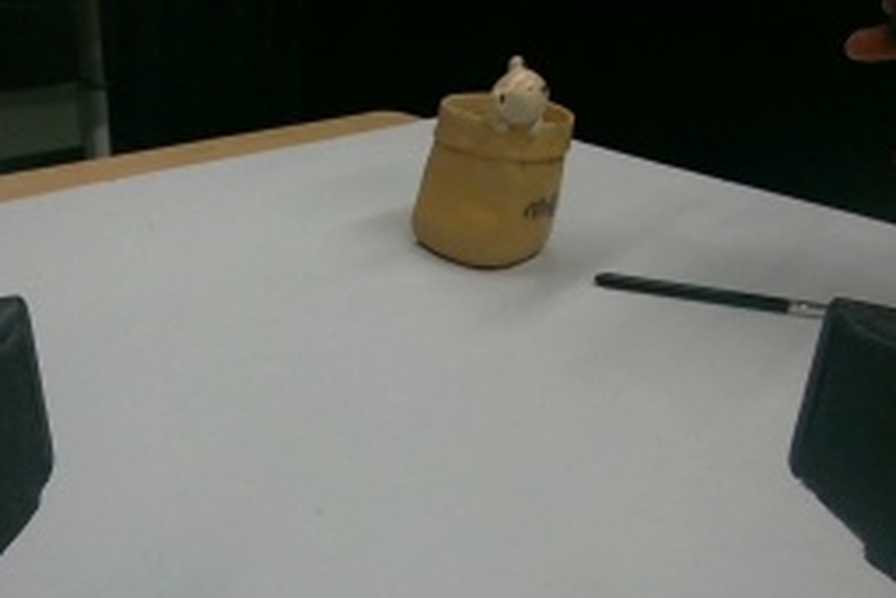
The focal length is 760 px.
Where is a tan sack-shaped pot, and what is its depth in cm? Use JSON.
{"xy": [495, 169], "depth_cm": 39.1}
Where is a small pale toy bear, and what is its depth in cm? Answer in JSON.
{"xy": [519, 92], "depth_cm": 36.4}
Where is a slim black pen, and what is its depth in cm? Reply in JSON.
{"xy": [617, 281], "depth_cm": 41.5}
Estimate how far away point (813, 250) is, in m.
0.499
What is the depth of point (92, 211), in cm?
43.5
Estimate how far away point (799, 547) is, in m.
0.245
